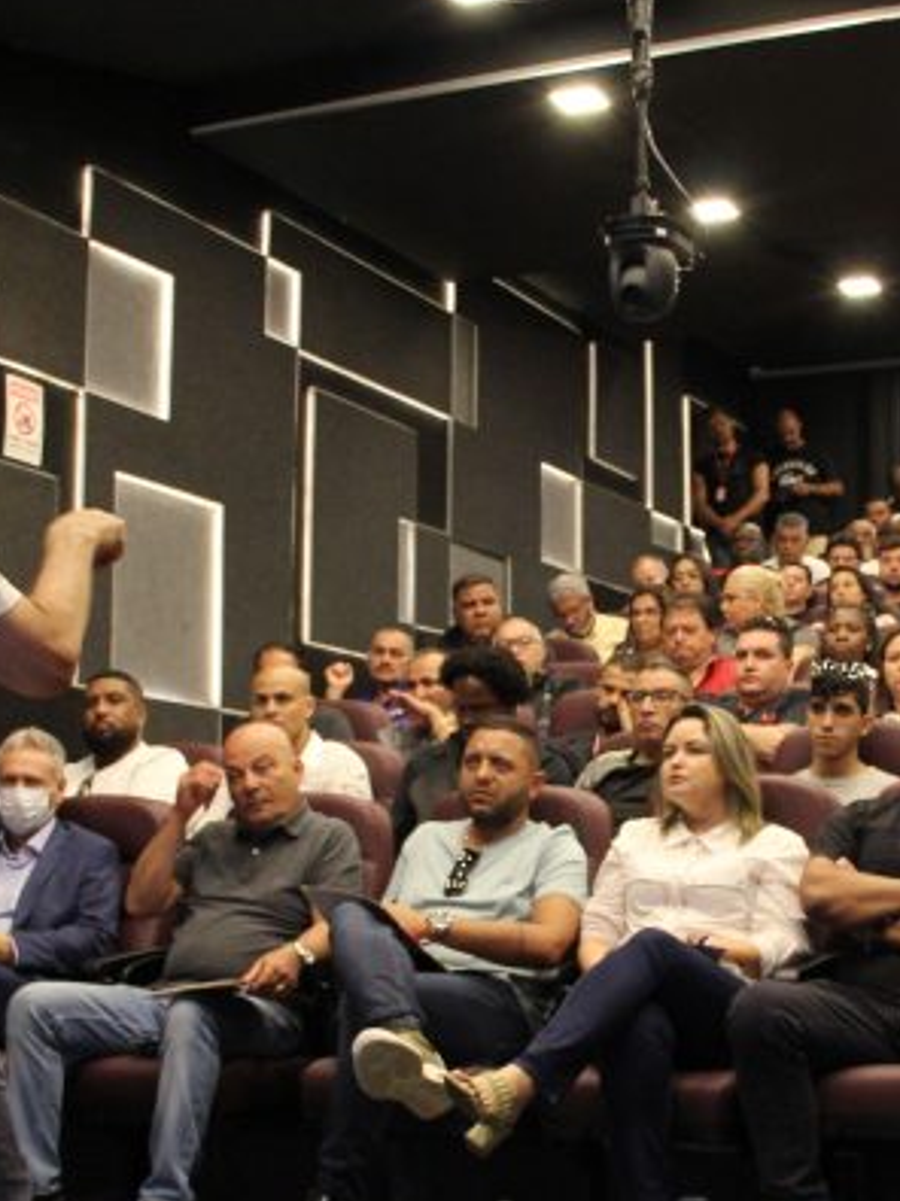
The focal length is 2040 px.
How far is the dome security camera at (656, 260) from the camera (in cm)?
504.7
